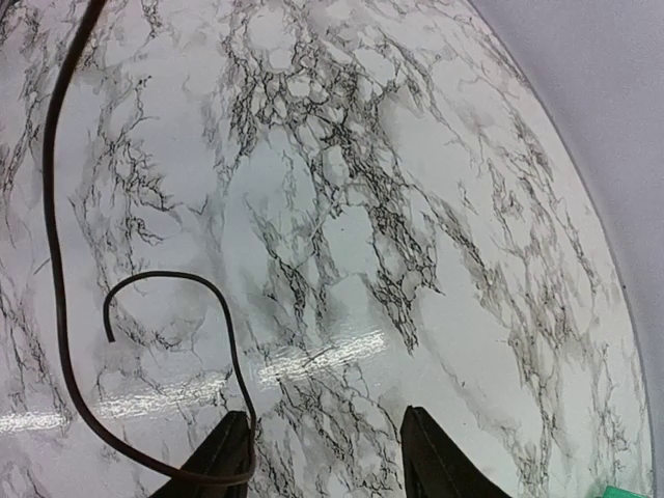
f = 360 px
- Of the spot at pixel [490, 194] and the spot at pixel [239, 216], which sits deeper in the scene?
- The spot at pixel [490, 194].
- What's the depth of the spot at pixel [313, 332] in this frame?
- Approximately 25.1 cm.
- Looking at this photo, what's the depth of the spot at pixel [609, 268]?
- Approximately 34.6 cm.
